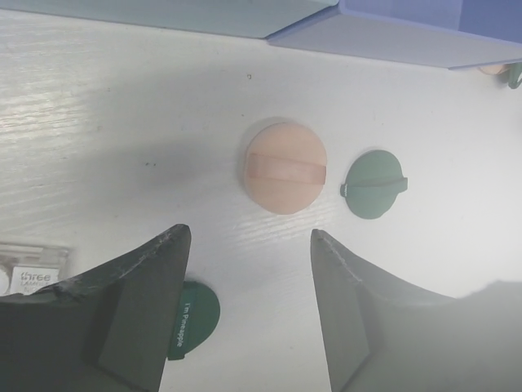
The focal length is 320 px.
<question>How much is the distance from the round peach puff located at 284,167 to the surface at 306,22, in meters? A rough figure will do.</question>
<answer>About 0.08 m.</answer>
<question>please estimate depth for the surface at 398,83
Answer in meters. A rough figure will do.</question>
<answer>About 0.23 m.</answer>
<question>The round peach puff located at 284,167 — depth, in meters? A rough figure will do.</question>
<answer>About 0.20 m.</answer>
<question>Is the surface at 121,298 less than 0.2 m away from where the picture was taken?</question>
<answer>Yes.</answer>
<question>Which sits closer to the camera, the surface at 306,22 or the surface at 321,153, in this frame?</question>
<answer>The surface at 306,22.</answer>
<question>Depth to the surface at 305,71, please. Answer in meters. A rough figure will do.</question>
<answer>About 0.20 m.</answer>
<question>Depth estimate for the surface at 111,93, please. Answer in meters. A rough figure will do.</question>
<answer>About 0.16 m.</answer>
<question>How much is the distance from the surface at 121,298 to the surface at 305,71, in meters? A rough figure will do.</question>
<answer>About 0.17 m.</answer>
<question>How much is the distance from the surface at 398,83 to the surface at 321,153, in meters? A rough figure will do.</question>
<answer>About 0.09 m.</answer>
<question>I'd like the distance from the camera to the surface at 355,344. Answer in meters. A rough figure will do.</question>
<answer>About 0.08 m.</answer>
